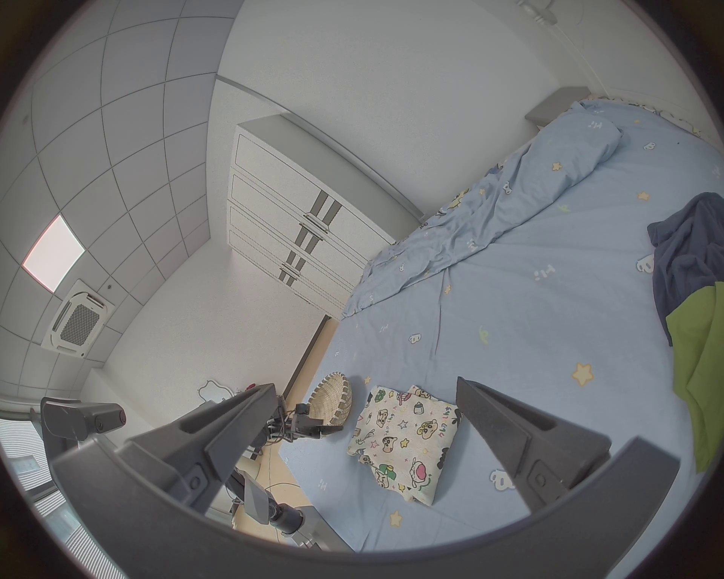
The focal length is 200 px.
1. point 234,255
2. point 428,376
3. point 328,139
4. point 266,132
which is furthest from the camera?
point 234,255

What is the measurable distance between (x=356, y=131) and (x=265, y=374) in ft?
12.144

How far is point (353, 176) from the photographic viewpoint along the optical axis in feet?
4.771

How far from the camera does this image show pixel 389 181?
1549 mm

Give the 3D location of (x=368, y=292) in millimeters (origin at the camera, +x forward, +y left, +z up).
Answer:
(1152, -42, -12)

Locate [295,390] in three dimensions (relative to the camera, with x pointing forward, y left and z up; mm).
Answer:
(3172, 1177, -1792)

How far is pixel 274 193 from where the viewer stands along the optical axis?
142.1 centimetres

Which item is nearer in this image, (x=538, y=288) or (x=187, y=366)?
(x=538, y=288)

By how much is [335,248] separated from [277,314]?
8.202ft

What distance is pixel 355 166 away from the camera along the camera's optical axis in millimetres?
1531

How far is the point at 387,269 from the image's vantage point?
1.080 meters

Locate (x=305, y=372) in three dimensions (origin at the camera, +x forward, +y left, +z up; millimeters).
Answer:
(3381, 1033, -1507)

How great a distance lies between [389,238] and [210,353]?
3401mm

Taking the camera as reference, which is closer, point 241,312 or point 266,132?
point 266,132

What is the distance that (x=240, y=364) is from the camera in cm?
293.8

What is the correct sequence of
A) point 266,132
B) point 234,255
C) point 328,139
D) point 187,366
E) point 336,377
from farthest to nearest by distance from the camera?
point 234,255
point 187,366
point 328,139
point 266,132
point 336,377

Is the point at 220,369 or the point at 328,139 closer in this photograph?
the point at 328,139

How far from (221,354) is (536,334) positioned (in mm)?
3861

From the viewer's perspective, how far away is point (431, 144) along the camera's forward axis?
120.3 cm

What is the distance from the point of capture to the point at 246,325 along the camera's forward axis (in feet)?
10.546

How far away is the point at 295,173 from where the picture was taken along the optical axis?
4.034ft

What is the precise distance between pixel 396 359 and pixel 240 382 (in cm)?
337.8

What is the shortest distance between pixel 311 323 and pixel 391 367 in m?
3.470
